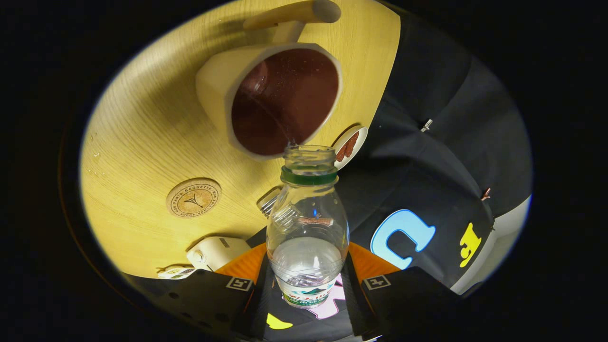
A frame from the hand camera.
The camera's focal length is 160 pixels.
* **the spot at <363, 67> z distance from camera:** 23.7 centimeters
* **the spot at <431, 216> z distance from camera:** 54.1 centimeters
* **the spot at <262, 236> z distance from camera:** 55.9 centimeters
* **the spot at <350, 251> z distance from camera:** 10.8 centimeters
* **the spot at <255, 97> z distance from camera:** 12.8 centimeters
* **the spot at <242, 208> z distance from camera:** 33.9 centimeters
